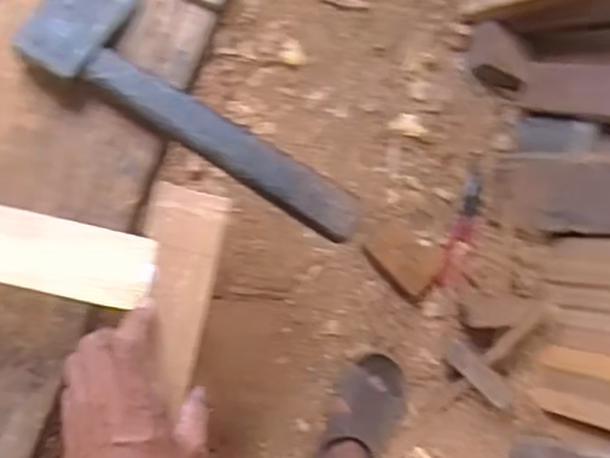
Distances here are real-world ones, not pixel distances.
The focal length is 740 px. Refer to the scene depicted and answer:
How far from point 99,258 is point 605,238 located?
34.85 inches

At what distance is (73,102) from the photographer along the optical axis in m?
0.637

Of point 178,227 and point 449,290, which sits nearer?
point 178,227

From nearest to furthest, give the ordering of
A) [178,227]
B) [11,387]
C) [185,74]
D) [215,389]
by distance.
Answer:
1. [178,227]
2. [11,387]
3. [185,74]
4. [215,389]

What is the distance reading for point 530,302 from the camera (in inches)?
49.68

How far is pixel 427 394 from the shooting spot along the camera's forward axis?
124.8 cm

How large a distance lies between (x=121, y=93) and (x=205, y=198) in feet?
0.492

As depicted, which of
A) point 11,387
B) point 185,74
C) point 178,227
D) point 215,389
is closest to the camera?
point 178,227

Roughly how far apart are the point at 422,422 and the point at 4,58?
902mm

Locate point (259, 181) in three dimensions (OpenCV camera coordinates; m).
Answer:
(-0.041, -0.039, 0.638)

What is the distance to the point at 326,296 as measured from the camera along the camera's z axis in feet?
4.147

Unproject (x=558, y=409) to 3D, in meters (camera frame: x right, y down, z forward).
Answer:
(0.403, 0.293, 1.229)

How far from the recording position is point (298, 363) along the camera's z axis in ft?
4.098

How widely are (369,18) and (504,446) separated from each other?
0.739m

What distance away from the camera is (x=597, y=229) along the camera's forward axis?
118.1 centimetres

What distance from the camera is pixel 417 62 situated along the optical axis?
1.252 m

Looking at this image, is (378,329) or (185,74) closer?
(185,74)

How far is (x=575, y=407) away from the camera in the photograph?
1.206 meters

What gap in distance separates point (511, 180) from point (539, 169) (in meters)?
0.047

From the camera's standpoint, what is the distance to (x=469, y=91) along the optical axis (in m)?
1.252

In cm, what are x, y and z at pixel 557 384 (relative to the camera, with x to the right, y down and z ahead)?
(40.2, 25.5, 123.4)

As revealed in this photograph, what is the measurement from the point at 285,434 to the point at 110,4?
2.636ft

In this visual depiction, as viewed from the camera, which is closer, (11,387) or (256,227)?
(11,387)
